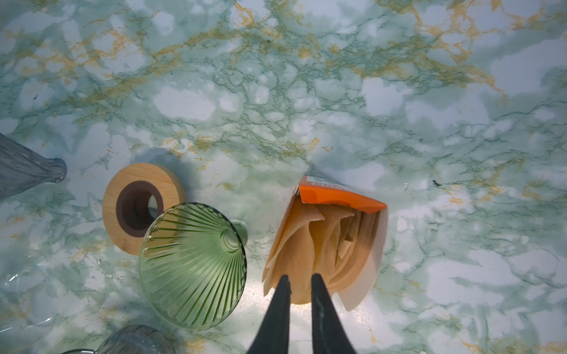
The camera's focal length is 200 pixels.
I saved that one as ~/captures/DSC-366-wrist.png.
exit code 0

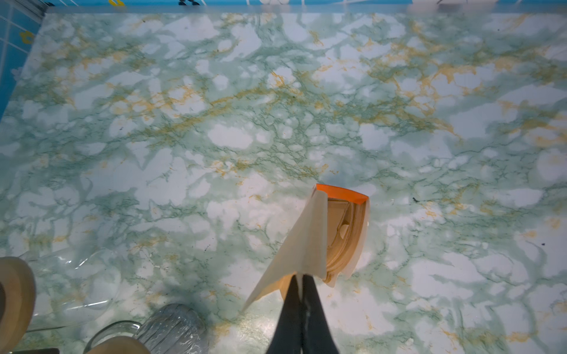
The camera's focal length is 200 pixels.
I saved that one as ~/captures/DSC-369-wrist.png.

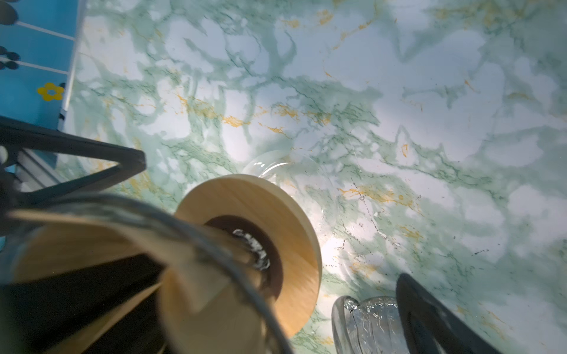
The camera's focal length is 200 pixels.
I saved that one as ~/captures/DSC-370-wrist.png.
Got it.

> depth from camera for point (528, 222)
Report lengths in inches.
7.1 inches.
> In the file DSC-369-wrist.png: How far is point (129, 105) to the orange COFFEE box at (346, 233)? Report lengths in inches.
18.5 inches.
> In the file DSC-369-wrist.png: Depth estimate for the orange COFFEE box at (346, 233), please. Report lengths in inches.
8.2 inches.
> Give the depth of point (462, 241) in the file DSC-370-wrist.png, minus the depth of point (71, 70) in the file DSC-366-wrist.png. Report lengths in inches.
-3.1 inches.
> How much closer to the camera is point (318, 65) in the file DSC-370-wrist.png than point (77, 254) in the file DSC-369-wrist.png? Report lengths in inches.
5.6 inches.
